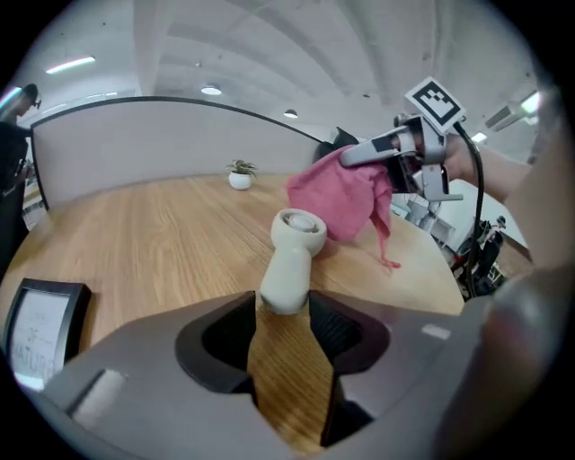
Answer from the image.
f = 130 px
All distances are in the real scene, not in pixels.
d(the point at (209, 294), the point at (260, 231)): 4.8 inches
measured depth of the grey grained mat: not in this picture
depth reading for the point at (216, 179): 15.9 inches
cloth position in the image: (341, 199)
